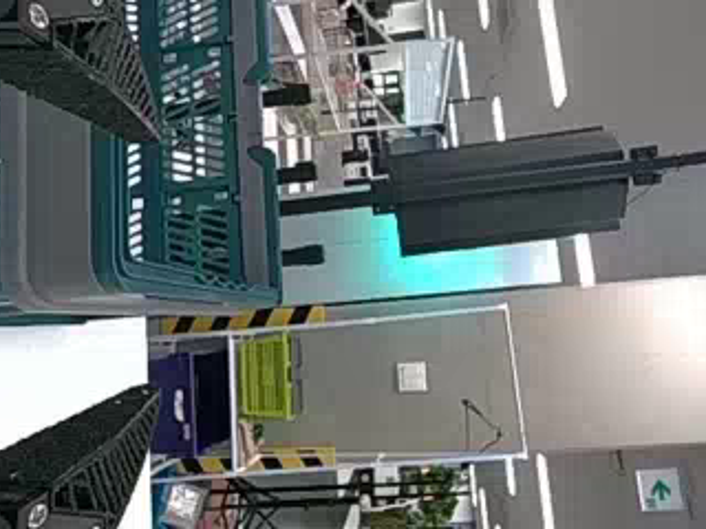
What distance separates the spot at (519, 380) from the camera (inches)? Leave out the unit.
80.6

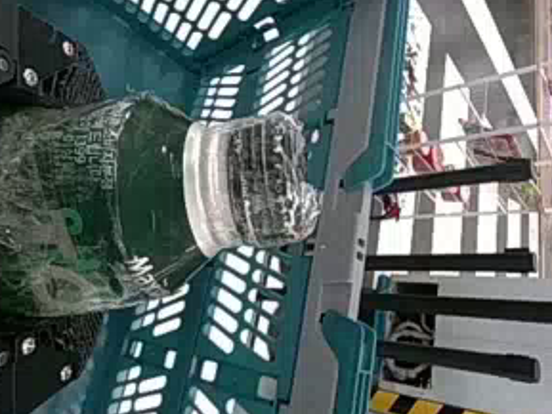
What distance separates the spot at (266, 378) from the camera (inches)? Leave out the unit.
10.1

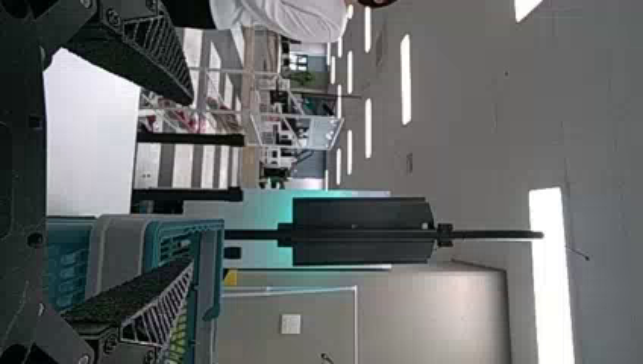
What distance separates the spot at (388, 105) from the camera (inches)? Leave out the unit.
203.4

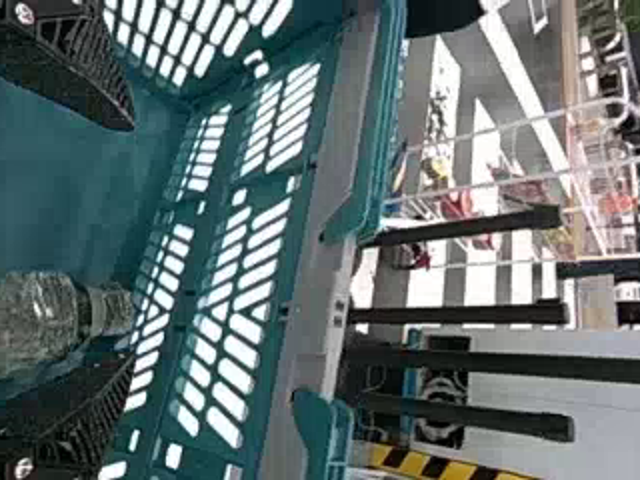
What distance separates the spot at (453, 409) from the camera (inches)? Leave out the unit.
53.1

